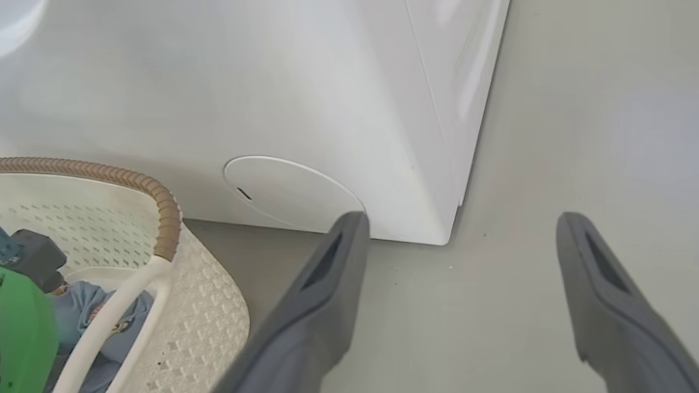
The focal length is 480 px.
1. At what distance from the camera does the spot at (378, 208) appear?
Maybe 0.328 m.
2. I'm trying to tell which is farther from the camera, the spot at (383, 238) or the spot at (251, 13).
That's the spot at (383, 238).
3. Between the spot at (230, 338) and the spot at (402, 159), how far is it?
They're about 0.192 m apart.
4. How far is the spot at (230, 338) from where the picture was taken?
Maybe 0.367 m.
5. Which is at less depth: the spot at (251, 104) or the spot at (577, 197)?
That would be the spot at (251, 104).
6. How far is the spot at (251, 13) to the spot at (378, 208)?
0.163 m or so.
